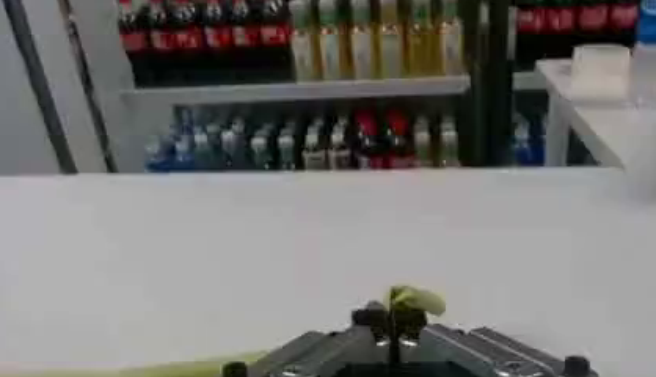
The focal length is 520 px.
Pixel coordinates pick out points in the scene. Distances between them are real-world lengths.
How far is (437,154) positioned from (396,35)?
320 mm

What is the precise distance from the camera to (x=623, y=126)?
67.9cm

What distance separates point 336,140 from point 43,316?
3.293ft

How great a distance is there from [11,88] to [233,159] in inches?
49.26

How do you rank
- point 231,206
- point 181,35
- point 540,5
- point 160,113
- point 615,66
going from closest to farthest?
point 231,206 → point 615,66 → point 540,5 → point 181,35 → point 160,113

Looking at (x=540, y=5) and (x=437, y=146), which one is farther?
(x=437, y=146)

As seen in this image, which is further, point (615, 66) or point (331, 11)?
point (331, 11)

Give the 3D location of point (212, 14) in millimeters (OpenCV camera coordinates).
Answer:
(-277, -420, 1308)

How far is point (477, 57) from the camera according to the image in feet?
3.77

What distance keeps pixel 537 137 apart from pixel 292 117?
700 mm

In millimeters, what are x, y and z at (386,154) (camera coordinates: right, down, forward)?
(154, -86, 1335)

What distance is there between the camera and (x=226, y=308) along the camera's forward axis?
0.40 meters

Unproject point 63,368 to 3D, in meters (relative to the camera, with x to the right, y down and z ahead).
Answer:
(-0.175, 0.119, 0.356)

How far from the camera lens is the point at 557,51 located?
1221 millimetres

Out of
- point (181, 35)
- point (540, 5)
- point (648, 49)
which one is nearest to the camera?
point (648, 49)

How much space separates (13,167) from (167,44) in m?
1.33

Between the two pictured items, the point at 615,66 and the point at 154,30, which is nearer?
the point at 615,66

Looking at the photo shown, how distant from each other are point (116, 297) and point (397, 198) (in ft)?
0.91

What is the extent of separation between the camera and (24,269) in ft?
1.60

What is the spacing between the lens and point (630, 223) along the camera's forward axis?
1.467 ft

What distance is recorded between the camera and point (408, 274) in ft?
1.36

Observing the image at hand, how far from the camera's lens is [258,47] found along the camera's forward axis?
52.10 inches

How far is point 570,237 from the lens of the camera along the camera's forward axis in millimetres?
436
